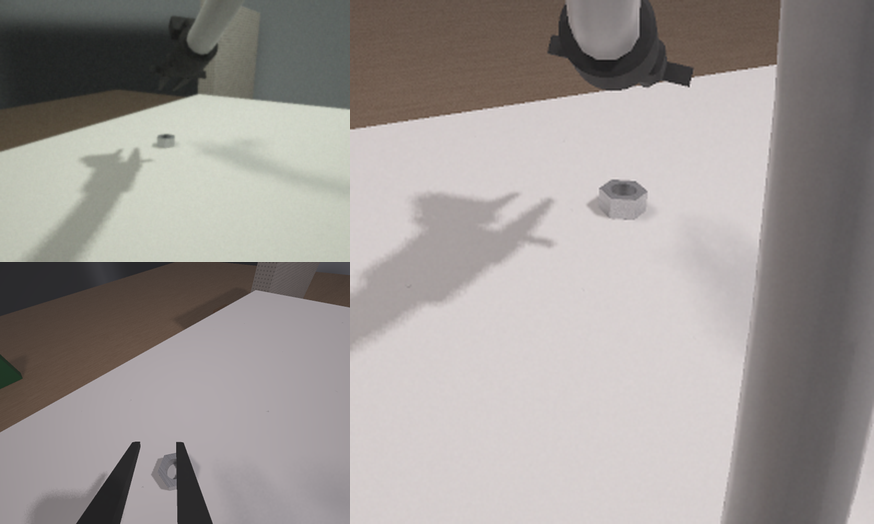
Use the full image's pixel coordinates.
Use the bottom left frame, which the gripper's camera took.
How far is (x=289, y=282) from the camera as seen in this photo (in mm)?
1080

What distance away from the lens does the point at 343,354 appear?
0.338 meters

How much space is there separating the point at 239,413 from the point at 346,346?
324mm

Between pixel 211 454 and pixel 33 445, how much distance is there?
0.288 meters

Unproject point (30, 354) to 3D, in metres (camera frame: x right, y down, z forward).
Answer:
(-1.799, -0.481, 1.979)

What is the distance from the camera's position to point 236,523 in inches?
6.91

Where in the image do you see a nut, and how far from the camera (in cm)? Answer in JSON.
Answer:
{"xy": [165, 467], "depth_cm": 20.1}

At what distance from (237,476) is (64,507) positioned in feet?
0.733

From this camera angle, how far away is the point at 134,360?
390mm

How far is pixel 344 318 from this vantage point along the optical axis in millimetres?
431

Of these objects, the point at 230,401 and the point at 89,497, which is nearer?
the point at 89,497

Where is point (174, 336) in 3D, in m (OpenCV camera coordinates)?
(-0.002, -0.158, 0.446)

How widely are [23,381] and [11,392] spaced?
15.0 centimetres

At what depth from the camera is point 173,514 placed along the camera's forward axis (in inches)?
7.33

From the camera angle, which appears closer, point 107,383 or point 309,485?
point 309,485

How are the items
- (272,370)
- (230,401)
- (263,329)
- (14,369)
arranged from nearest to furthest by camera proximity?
(230,401) < (272,370) < (263,329) < (14,369)

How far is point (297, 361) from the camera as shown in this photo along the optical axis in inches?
13.25

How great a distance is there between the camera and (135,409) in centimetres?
29.1
